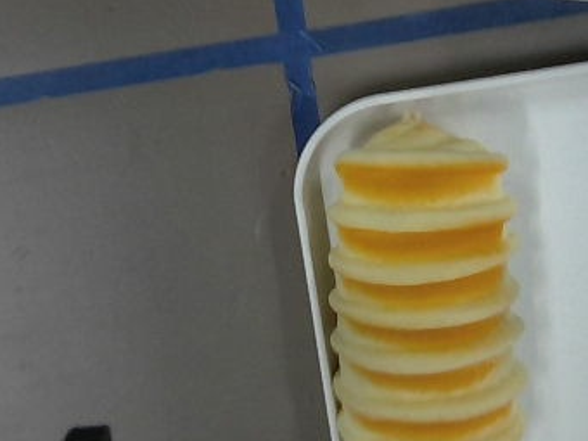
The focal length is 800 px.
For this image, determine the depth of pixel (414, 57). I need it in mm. around 283 mm
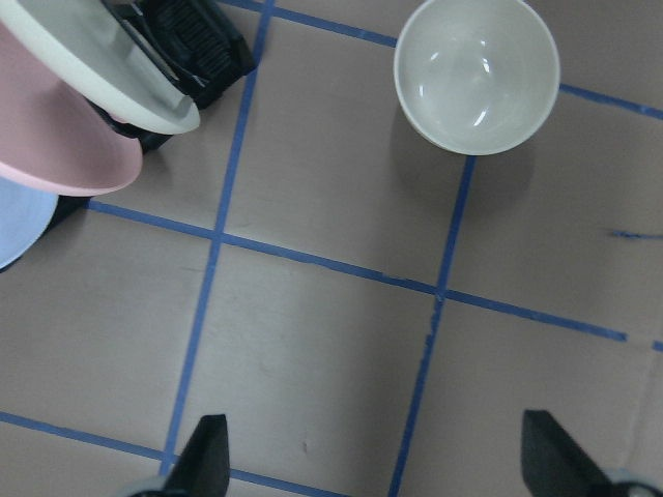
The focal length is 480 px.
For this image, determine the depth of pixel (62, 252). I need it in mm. around 494 mm
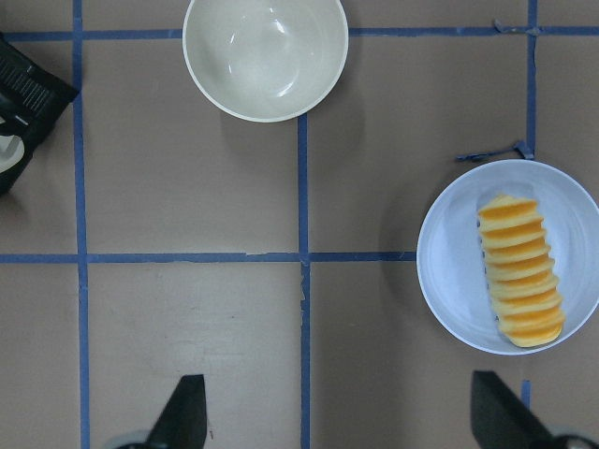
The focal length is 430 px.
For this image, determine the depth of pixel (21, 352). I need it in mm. around 473 mm
